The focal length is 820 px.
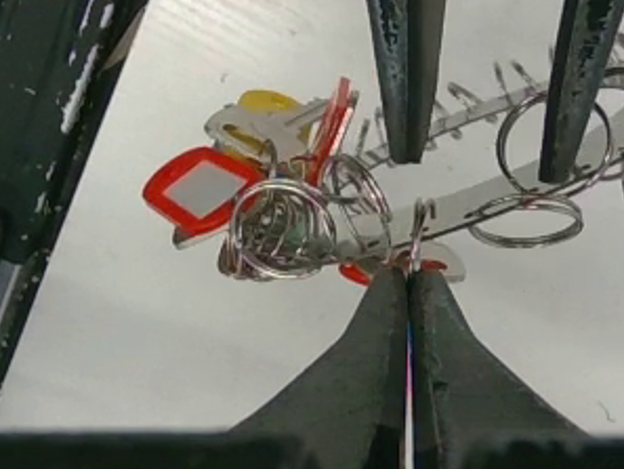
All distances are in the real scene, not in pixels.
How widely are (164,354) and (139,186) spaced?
0.313ft

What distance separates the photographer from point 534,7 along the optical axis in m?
0.364

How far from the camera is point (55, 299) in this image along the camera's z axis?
44.9 cm

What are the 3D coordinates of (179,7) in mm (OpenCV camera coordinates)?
(-60, -104, 381)

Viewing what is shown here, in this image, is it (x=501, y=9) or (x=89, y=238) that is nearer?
(x=501, y=9)

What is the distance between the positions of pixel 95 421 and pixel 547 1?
329 millimetres

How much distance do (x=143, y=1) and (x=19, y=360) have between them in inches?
8.20

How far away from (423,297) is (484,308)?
313 mm

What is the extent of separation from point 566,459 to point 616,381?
1.448ft

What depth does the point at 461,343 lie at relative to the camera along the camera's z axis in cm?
10.5

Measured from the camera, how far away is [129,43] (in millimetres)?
390

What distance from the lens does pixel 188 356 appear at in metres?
0.455

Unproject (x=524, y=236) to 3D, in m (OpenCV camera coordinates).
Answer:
(0.108, 0.001, 0.409)

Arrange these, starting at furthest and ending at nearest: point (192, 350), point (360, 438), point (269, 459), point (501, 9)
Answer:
1. point (192, 350)
2. point (501, 9)
3. point (360, 438)
4. point (269, 459)

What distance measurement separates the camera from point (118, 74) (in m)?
0.397

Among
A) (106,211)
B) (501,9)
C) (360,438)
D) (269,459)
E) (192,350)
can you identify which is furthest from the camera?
(192,350)

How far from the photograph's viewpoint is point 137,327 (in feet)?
1.479

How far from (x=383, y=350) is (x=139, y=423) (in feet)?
1.300

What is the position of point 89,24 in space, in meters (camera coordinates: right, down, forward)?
(-0.101, -0.097, 0.387)

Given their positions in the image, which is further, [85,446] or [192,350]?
[192,350]

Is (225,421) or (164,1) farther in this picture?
(225,421)

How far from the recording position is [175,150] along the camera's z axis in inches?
16.11

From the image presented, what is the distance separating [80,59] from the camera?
1.293ft
